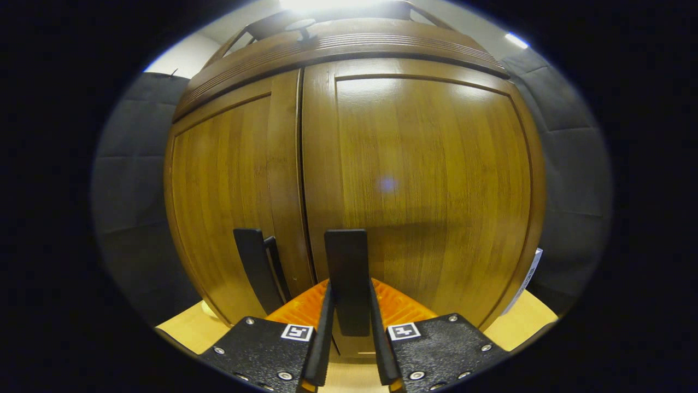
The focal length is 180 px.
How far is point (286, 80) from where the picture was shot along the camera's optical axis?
0.143 meters

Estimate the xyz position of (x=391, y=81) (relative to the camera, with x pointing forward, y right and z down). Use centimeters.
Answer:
(13.3, 4.1, -12.8)

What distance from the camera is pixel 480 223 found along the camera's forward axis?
13.6cm

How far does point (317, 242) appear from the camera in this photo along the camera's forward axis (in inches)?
6.07

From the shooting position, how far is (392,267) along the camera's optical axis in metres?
0.150

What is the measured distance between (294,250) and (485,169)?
206mm

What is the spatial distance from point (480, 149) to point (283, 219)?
0.206 m

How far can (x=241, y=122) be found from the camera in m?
0.152

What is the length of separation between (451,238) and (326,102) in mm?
187

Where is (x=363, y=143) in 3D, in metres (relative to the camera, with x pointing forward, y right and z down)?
(0.142, 0.012, -0.051)

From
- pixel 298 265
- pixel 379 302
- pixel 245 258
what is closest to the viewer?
pixel 379 302

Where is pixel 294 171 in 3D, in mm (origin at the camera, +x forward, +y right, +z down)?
(150, -48, -25)

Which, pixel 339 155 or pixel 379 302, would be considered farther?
pixel 339 155

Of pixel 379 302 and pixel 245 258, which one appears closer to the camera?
pixel 379 302

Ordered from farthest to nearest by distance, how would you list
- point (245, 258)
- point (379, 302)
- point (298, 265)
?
1. point (298, 265)
2. point (245, 258)
3. point (379, 302)

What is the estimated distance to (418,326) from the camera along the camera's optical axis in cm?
5.7

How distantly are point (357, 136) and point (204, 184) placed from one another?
19.4 cm

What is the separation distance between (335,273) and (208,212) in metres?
0.176

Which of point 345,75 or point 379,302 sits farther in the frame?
point 345,75

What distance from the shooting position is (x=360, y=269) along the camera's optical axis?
0.406 feet

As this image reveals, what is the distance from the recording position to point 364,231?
0.123 m

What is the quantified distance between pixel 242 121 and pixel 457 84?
0.240 meters

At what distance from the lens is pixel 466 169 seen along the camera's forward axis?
134 mm
